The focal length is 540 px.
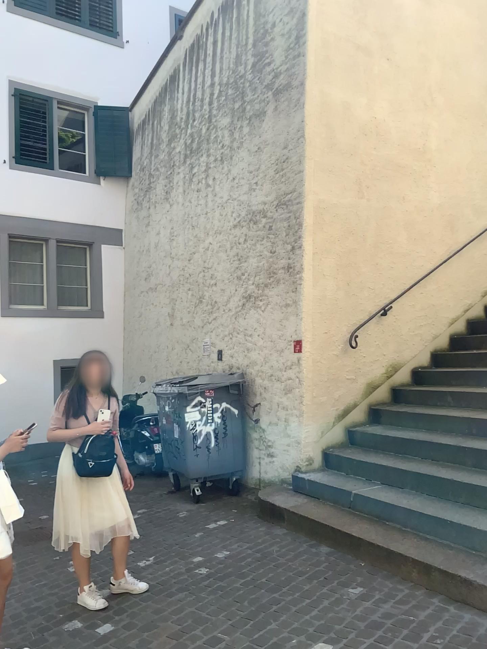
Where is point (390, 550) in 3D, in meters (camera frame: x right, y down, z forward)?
(0.96, 1.50, 3.57)

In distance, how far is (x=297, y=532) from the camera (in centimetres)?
433

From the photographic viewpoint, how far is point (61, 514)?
3389 mm

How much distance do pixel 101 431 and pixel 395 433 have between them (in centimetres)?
269

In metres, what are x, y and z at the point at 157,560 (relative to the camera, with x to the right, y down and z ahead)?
(-0.65, 1.78, 4.06)

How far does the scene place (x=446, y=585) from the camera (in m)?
3.16

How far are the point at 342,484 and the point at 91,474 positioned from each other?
2.11 m

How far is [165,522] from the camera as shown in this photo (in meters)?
4.98

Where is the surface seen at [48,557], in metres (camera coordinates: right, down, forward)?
(-1.60, 1.92, 4.42)

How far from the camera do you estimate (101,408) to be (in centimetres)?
357

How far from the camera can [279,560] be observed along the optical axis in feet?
12.6

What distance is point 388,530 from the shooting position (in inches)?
150

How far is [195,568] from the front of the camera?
12.6 ft

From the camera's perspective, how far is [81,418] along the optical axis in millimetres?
3512
